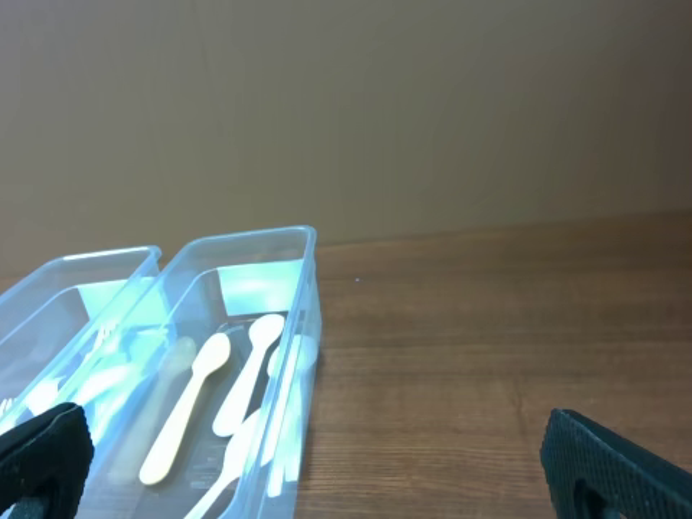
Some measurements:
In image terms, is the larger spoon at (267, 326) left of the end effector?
Yes.
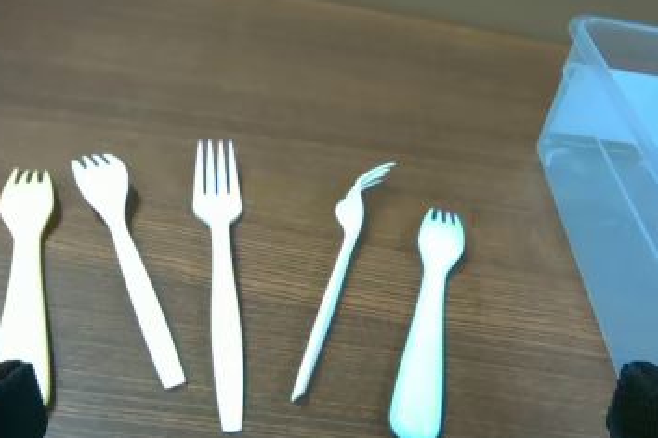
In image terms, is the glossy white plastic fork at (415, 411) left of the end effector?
No.
